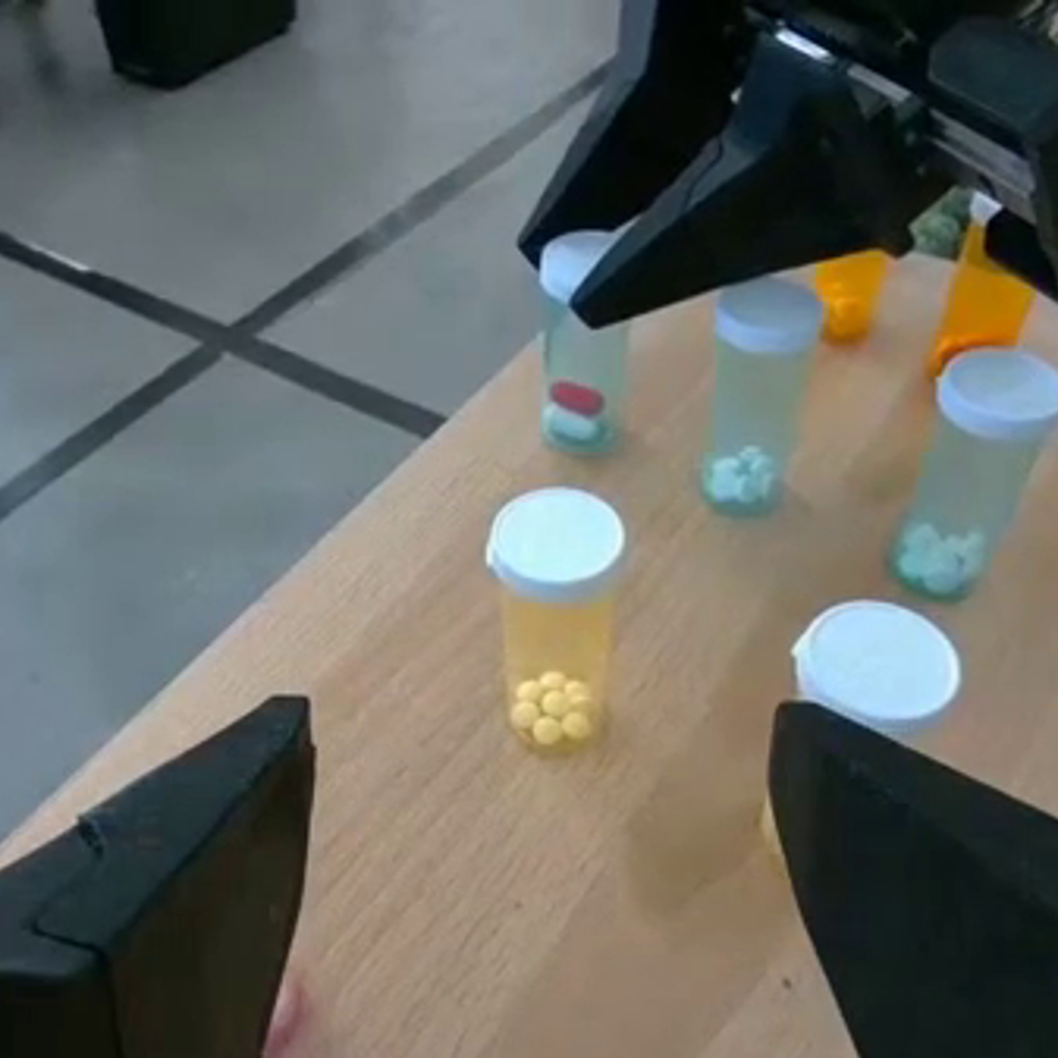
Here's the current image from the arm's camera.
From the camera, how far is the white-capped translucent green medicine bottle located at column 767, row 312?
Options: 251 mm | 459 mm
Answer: 251 mm
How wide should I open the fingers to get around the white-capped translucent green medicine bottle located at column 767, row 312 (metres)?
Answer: 0.022 m
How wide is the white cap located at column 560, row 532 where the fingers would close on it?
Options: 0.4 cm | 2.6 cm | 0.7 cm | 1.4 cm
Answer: 2.6 cm
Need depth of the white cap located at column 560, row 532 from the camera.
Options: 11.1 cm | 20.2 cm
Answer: 20.2 cm
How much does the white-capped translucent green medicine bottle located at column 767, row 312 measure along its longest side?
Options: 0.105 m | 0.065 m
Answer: 0.065 m
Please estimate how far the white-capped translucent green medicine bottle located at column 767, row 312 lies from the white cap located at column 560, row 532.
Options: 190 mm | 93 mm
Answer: 93 mm
